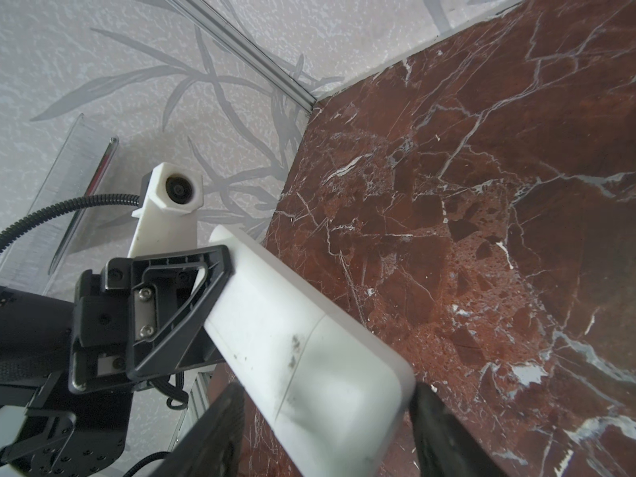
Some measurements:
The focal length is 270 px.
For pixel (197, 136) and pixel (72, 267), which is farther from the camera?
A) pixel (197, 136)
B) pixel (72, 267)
A
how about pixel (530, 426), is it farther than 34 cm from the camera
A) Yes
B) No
B
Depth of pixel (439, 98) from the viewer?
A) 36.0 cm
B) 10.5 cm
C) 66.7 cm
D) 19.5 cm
A
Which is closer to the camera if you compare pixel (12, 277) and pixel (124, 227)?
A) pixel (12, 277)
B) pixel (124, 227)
A
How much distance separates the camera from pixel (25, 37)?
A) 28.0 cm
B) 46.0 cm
B
